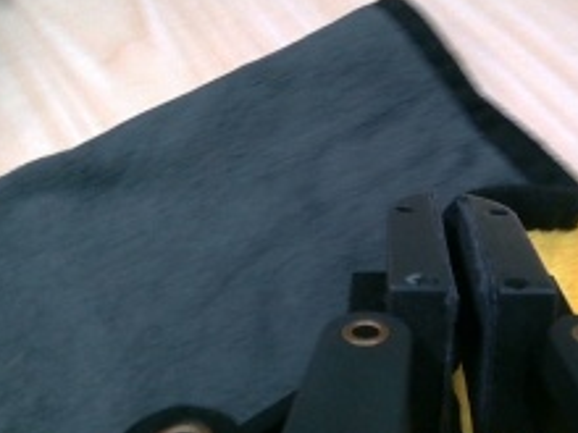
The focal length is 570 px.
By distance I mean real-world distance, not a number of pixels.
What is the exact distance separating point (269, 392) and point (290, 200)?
55 mm

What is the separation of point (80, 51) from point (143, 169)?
0.252 ft

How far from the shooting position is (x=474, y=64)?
0.199 m

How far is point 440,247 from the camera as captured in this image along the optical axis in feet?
0.278

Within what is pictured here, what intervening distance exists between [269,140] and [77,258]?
6.3 cm

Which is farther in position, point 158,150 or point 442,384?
point 158,150

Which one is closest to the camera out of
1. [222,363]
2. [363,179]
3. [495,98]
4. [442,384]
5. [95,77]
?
[442,384]

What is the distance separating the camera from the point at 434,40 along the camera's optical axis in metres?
0.183

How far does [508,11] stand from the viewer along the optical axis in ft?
0.691

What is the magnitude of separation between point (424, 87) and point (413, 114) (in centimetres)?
1.0

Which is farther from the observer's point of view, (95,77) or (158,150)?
(95,77)

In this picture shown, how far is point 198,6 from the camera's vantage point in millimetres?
234

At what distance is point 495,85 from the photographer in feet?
0.630

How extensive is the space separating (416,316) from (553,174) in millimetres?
110

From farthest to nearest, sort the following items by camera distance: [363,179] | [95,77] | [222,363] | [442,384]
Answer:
1. [95,77]
2. [363,179]
3. [222,363]
4. [442,384]

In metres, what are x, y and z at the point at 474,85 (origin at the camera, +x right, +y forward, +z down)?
(0.060, 0.178, -0.043)

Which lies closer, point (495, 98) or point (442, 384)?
point (442, 384)

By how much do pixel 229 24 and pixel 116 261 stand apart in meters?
0.108

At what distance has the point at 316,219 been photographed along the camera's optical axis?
0.165 metres

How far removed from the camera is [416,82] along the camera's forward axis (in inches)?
7.09

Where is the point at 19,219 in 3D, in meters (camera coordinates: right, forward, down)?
(-0.076, 0.180, 0.001)

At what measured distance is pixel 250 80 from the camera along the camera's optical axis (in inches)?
7.42

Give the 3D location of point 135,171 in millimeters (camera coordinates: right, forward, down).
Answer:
(-45, 179, -13)
